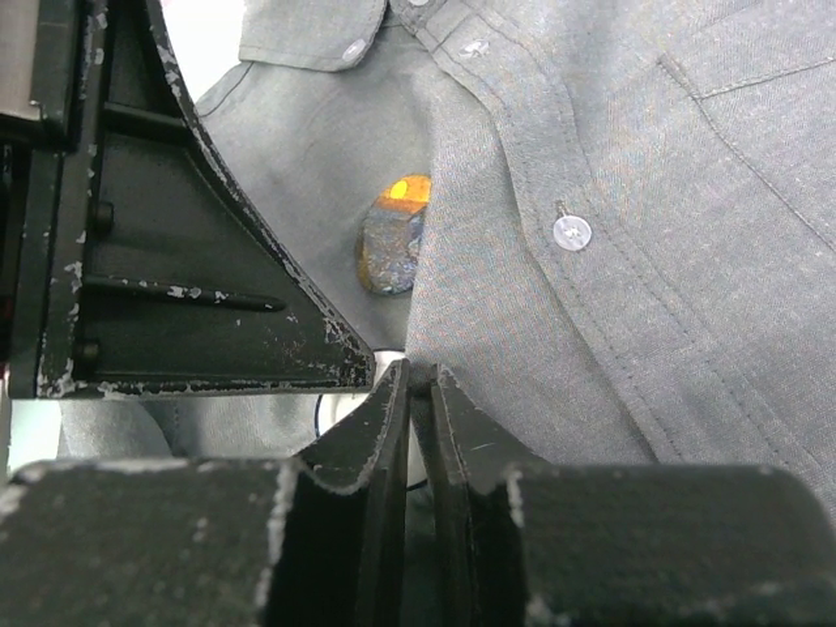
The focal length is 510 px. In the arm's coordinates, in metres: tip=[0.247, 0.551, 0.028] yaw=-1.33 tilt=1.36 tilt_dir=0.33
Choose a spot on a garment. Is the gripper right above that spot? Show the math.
Garment: at (666, 123)
Going straight down, the gripper lands at: (420, 375)
Offset right in the image ≈ 0.082 m
Offset up in the image ≈ 0.075 m
Image right, in the arm's axes = (cos(yaw), sin(yaw)) = (cos(-1.33), sin(-1.33)) = (0.238, -0.971)
Image up, in the arm's axes = (-sin(yaw), cos(yaw)) = (0.971, 0.238)
Move = offset right × image right + offset up × image up = 0.082 × (0.238, -0.971) + 0.075 × (0.971, 0.238) = (0.092, -0.062) m
New position = tip + move = (0.247, 0.551) + (0.092, -0.062) = (0.339, 0.489) m
Distance to move = √(0.092² + (-0.062)²) = 0.111 m
Lined up (within 0.02 m)? 0.111 ≥ 0.02, so no
